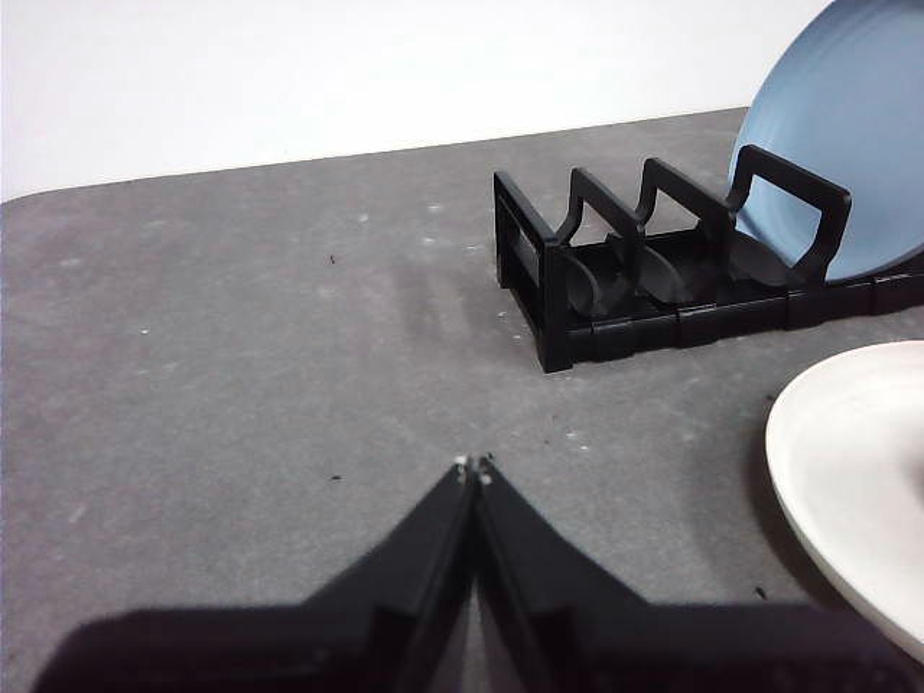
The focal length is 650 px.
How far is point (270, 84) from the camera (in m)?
0.69
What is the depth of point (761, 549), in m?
0.26
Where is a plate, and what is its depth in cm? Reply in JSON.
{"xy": [845, 426], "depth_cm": 29.9}
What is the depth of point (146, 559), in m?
0.27
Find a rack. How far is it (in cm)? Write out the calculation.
Pixel: (633, 292)
Endpoints: (499, 274), (841, 238)
Size in pixels = √((841 − 499)² + (274 − 238)²) = 344 px
Real size ≈ 20.4 cm
Depth = focal length × real size / size in pixels = 650 × 20.4 / 344 = 38.5 cm
